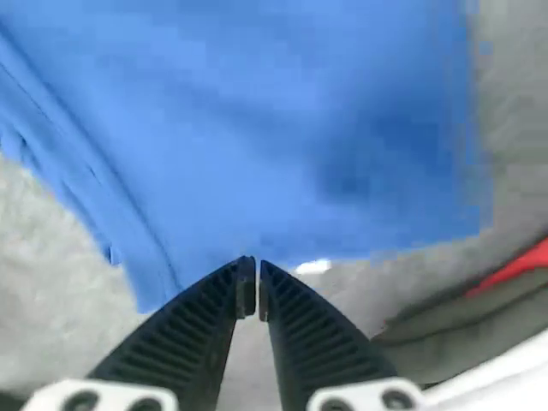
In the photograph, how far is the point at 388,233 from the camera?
18.7 cm

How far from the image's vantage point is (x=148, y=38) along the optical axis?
150 millimetres

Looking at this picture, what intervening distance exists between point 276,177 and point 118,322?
0.441ft

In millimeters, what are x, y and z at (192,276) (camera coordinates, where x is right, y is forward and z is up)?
(-48, 207, -38)

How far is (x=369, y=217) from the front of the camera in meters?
0.18

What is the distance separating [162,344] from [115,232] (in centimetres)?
12.1

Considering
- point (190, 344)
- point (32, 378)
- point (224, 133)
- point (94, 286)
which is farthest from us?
point (32, 378)

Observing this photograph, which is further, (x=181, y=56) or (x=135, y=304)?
(x=135, y=304)

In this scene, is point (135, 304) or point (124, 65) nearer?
point (124, 65)

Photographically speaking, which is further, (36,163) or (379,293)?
(379,293)

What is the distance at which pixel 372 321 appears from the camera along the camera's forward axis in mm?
216

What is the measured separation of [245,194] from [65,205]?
88 mm

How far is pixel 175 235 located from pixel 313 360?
4.88 inches

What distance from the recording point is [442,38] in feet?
0.48

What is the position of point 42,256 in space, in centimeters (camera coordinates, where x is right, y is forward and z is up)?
(-12.7, 20.5, -2.7)

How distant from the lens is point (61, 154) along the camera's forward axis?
17.5 cm

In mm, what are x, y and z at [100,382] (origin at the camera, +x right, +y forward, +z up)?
(-35, 74, -34)

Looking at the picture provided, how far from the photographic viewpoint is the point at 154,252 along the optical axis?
0.655ft

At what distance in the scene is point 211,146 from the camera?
0.17 meters

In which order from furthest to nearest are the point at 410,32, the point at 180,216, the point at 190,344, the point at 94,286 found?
the point at 94,286 > the point at 180,216 > the point at 410,32 > the point at 190,344

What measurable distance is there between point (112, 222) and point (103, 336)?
87mm

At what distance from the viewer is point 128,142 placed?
0.17 metres

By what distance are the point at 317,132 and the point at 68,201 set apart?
0.405 ft
